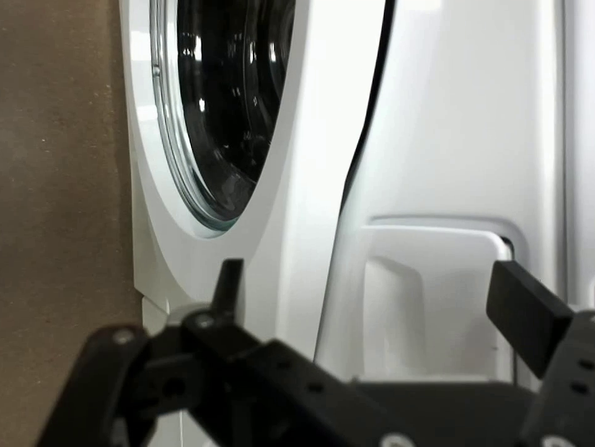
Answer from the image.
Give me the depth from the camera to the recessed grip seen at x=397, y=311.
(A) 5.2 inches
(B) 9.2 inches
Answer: B
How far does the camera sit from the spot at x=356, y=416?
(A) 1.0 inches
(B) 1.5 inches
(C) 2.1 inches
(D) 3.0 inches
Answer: D
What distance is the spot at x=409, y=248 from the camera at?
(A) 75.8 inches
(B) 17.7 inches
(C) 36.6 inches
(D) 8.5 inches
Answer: D
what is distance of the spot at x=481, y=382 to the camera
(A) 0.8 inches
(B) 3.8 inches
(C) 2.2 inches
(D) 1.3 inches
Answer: B
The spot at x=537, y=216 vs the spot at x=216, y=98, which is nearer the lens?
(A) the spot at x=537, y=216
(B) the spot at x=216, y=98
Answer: A
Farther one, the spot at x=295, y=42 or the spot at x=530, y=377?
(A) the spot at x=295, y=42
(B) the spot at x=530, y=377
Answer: A
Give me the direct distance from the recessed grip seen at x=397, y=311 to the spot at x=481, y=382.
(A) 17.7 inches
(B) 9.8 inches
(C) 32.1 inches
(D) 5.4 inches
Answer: D
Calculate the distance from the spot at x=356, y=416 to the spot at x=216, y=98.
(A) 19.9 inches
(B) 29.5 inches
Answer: A
